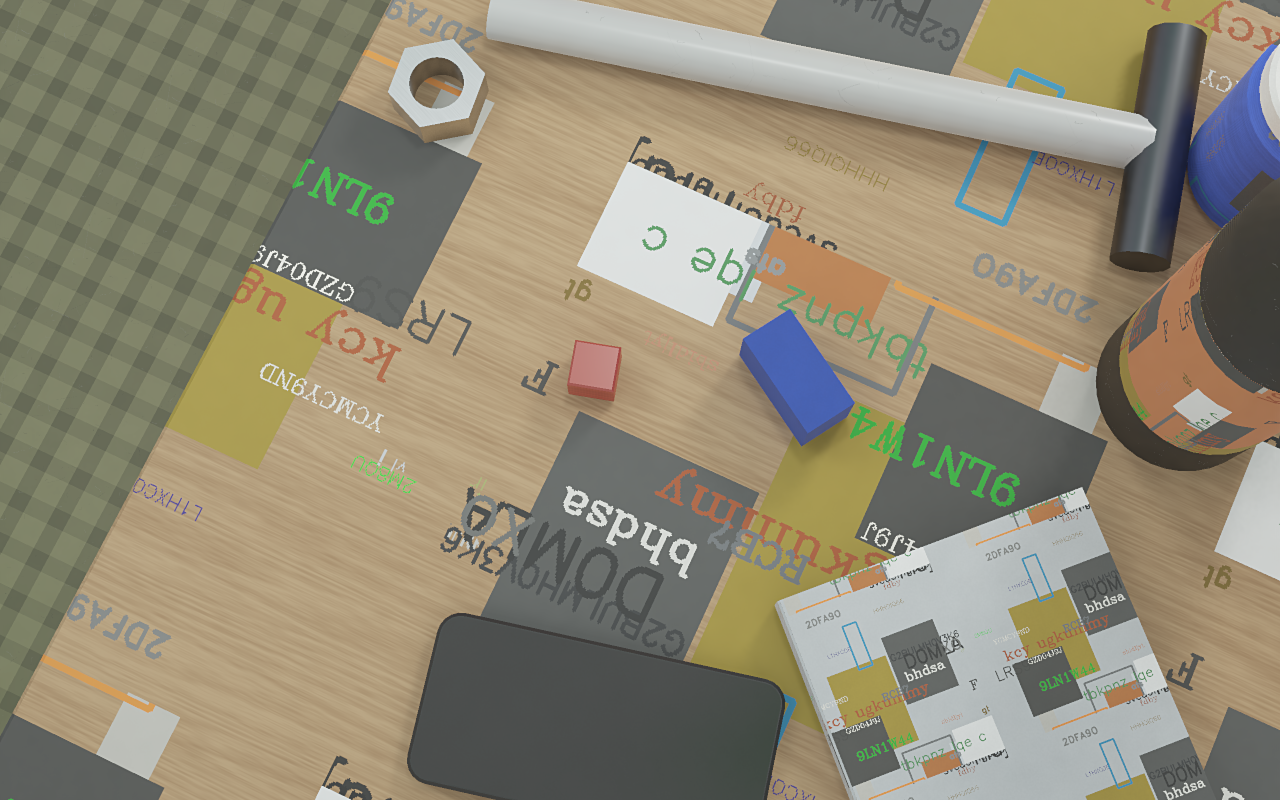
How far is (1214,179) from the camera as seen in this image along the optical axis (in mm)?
778

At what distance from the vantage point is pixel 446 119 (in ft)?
2.61

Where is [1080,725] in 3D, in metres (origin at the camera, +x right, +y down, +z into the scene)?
(0.184, 0.136, 0.744)

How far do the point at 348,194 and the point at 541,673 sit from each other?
0.23 metres

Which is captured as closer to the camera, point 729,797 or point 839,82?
point 729,797

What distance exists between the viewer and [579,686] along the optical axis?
755 mm

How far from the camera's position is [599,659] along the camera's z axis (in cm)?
75.7

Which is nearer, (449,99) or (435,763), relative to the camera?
(435,763)

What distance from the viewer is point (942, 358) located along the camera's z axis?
794mm

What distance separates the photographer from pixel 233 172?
172.4 centimetres

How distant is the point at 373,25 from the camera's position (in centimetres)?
175.7

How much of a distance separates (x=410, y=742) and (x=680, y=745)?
0.11 m

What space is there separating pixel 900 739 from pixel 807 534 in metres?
0.10

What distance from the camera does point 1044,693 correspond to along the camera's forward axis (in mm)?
746

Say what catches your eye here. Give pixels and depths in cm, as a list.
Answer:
- block (795, 377): 76.1 cm
- hammer (916, 98): 79.5 cm

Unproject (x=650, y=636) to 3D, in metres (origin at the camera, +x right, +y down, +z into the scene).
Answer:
(0.005, 0.102, 0.768)

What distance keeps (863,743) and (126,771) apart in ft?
1.02
